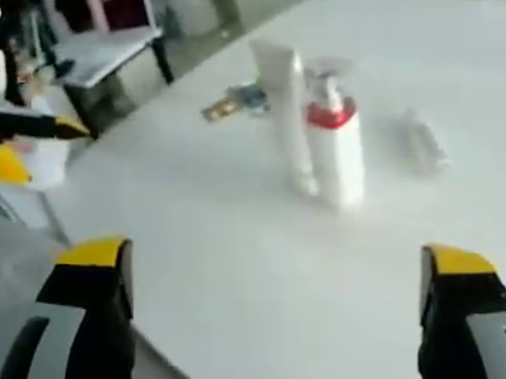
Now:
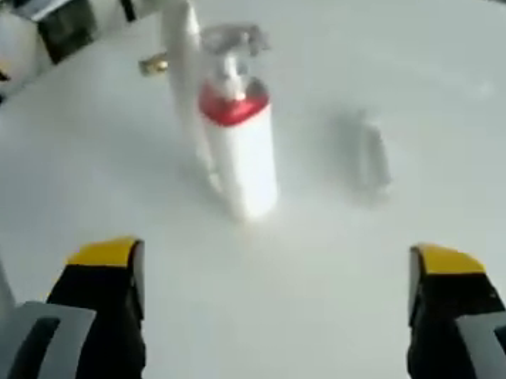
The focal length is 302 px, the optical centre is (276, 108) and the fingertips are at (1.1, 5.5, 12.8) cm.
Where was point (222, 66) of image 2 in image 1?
[324, 87]
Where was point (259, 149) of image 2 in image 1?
[352, 150]
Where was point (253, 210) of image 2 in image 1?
[348, 200]
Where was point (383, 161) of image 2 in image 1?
[434, 143]
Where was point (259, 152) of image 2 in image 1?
[352, 152]
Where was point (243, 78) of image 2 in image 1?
[340, 94]
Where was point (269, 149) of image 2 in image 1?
[358, 149]
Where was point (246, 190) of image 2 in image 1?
[343, 185]
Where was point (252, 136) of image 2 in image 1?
[347, 140]
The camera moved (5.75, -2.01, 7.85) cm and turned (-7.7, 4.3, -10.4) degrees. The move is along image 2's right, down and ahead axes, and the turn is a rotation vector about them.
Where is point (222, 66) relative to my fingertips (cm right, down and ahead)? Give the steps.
In image 1: (324, 87)
Lens distortion: small
Corrected for the turn = (324, 87) rotated by (7.7, -4.3, 10.4) degrees = (308, 53)
Shift in x = 308 - 222 = 86 px
Pixels from centre = 308 - 276 = 32 px
Depth = (focal length * move right - pixels from centre * move ahead) / shift = (302 * 5.75 - 32 * 7.85) / 86 = (1736.5 - 251.2) / 86 = 1485.3 / 86 = 17.3 cm
Right of the camera = (x - centre x) * depth / focal length = (222 - 276) * 17.3 / 302 = -3.1 cm
Down from the camera = (y - centre y) * depth / focal length = (66 - 108) * 17.3 / 302 = -2.4 cm
From the fingertips = (right, down, depth) - fingertips = (-3.1, -2.4, 17.3) - (1.1, 5.5, 12.8) = (-4.2, -7.9, 4.5) cm
Between the fingers? no
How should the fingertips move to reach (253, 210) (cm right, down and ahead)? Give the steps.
In image 1: (348, 200)
Lens distortion: too large to triangulate
Depth ~ 24.2 cm
Right of the camera ~ -1.9 cm
Down from the camera ~ 8.6 cm
From the fingertips = (right, down, depth) - fingertips = (-1.9, 8.6, 24.2) - (1.1, 5.5, 12.8) = (-3.0, 3.1, 11.4) cm
Between the fingers? no
